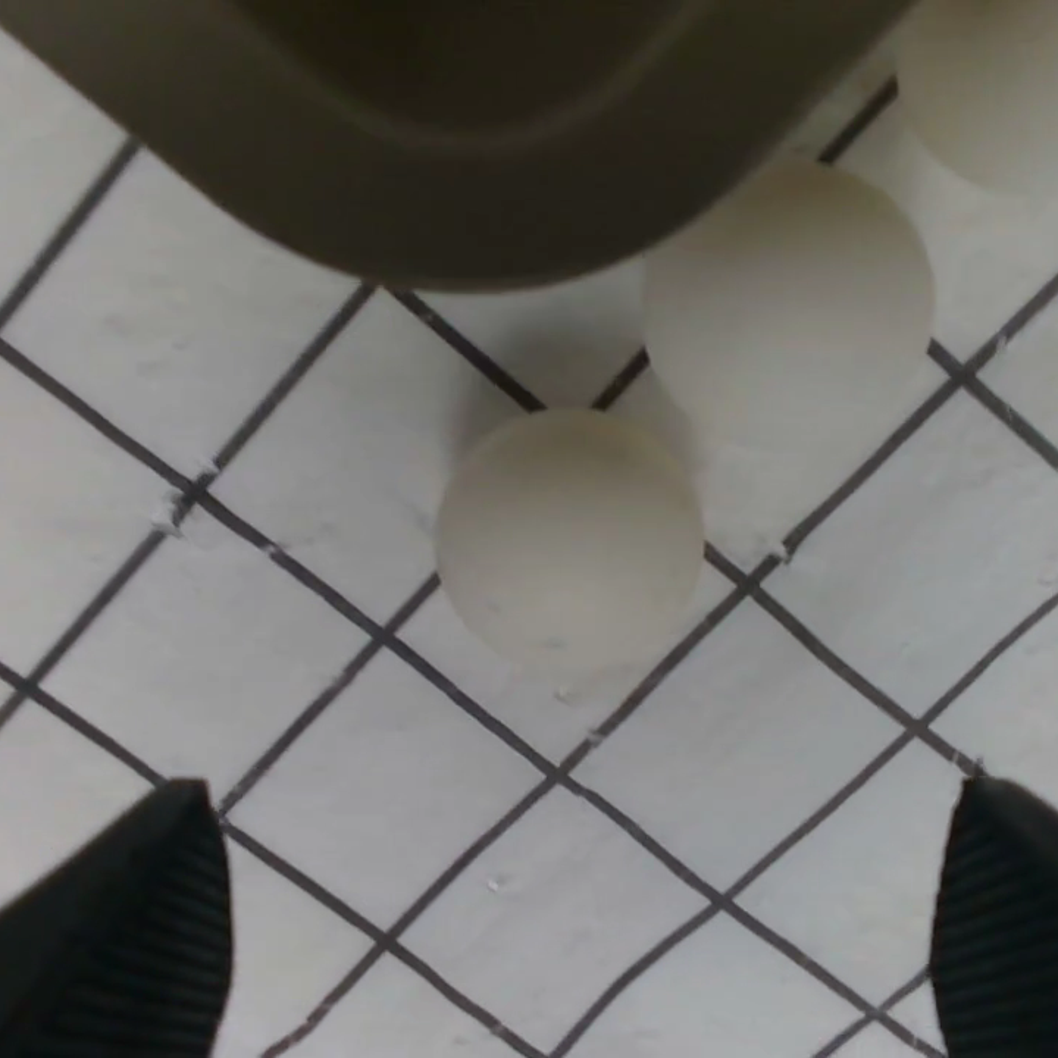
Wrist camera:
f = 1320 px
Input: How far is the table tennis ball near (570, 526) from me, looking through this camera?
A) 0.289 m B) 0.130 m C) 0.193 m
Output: C
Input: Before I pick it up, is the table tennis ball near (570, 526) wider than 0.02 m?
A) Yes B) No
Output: A
